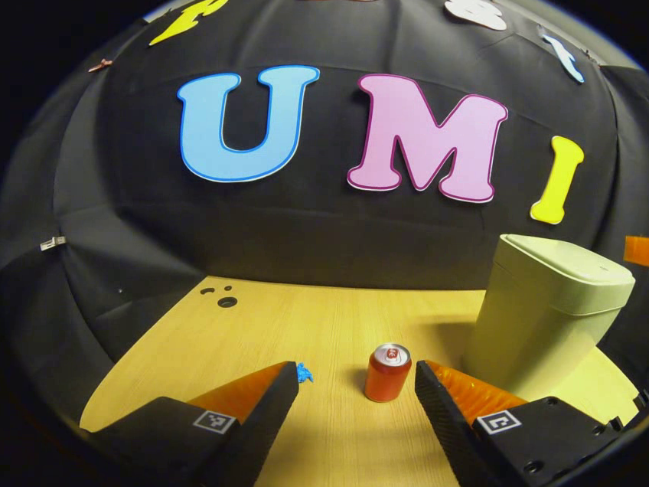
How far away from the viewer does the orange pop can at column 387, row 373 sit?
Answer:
The depth is 28.0 centimeters.
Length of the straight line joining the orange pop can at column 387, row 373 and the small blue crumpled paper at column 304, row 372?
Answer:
Roughly 16.7 centimeters.
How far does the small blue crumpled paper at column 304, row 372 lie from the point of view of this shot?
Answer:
Roughly 37.7 centimeters from the viewpoint.
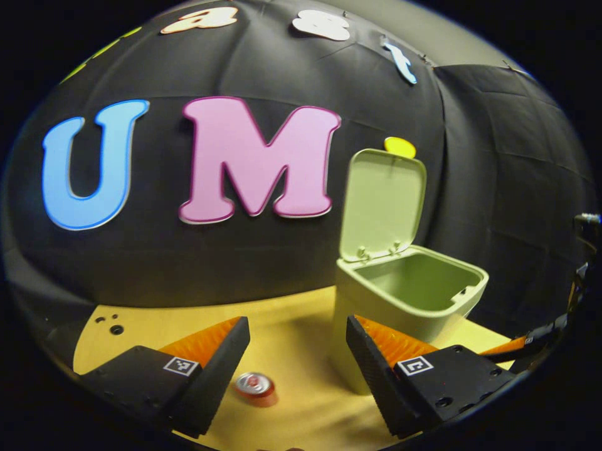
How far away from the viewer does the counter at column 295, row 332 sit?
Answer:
The depth is 44.8 centimeters.
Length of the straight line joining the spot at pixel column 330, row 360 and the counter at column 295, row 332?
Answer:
Roughly 13.1 centimeters.
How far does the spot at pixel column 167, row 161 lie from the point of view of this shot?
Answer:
Roughly 33.6 centimeters from the viewpoint.
